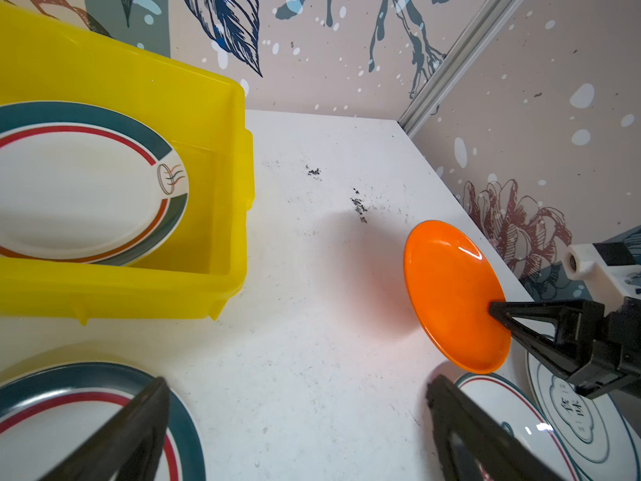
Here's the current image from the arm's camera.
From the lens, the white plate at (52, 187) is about 22.8 centimeters away.
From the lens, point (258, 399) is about 24.1 centimeters away.
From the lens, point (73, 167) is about 24.4 centimeters away.
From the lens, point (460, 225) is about 55.8 centimeters away.
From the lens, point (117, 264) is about 21.2 centimeters away.
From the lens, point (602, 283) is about 30.3 centimeters away.
